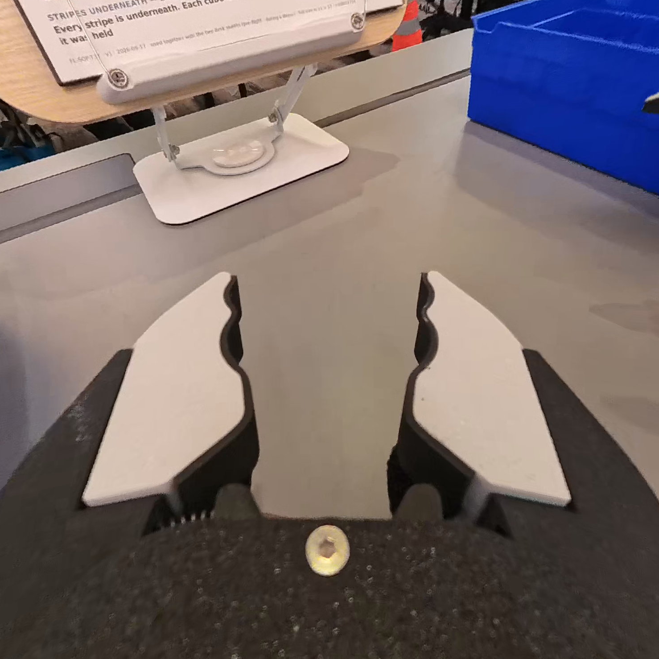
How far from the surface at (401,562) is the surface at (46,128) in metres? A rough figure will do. 3.03 m
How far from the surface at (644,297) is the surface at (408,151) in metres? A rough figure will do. 0.27 m
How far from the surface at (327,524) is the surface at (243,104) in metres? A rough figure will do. 0.61 m
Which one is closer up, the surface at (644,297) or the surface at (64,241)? The surface at (644,297)
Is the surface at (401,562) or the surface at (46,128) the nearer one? The surface at (401,562)
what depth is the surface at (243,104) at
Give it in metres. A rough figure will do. 0.52 m
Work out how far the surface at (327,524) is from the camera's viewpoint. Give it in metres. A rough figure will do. 0.05 m
